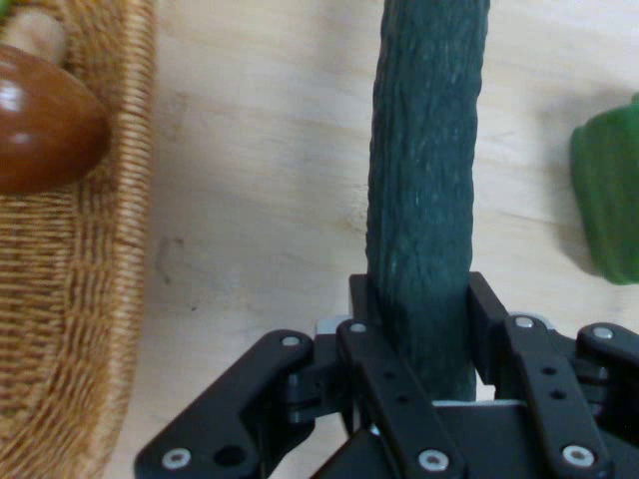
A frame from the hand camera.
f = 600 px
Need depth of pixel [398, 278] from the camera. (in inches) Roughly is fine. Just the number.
7
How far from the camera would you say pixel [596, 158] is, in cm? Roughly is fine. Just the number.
26
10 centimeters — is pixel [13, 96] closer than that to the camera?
nope
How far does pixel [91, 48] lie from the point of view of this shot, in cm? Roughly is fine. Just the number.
27
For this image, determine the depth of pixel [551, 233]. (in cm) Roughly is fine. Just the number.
29
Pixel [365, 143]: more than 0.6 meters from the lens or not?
nope
